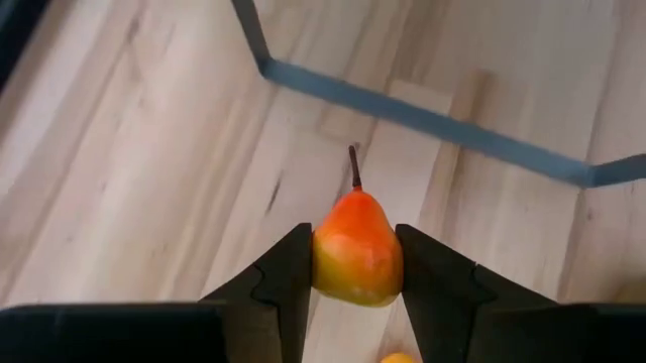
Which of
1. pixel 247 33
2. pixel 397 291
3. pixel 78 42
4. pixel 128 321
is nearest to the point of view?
pixel 128 321

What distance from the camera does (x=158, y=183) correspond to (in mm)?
212

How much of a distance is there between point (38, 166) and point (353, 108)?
0.213 metres

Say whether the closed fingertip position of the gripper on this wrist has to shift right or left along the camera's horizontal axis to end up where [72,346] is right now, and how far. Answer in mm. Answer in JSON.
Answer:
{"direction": "left", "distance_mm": 38}

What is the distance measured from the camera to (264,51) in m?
0.204

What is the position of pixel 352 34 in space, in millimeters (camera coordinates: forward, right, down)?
(225, 19, -104)

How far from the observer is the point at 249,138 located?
0.215 metres

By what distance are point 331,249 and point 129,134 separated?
187mm

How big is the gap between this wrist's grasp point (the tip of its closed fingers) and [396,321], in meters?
0.113

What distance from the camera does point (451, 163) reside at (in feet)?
0.693

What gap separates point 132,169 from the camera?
8.38 inches

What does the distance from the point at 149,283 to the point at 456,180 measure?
0.205 metres

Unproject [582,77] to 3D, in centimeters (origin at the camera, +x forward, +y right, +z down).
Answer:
(21.9, 17.4, -7.3)

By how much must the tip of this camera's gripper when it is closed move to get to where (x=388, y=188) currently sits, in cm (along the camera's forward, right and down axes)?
(10.0, 3.0, -1.7)

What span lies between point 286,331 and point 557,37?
0.264 metres

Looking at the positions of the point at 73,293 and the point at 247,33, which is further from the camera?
the point at 73,293

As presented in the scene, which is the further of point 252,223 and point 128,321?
point 252,223

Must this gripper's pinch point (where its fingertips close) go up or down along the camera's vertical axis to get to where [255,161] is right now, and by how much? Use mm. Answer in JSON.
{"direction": "up", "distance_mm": 34}

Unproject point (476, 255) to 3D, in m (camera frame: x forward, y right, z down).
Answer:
(0.202, 0.094, 0.044)

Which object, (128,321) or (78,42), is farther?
(78,42)

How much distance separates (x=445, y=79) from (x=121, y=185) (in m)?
0.226

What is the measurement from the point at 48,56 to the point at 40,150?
68mm

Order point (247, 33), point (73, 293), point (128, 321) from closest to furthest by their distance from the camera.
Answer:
point (128, 321) < point (247, 33) < point (73, 293)

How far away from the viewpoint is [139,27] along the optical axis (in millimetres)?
228

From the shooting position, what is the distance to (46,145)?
21.6 cm

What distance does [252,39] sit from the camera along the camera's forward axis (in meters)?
0.183

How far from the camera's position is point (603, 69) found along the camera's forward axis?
219mm
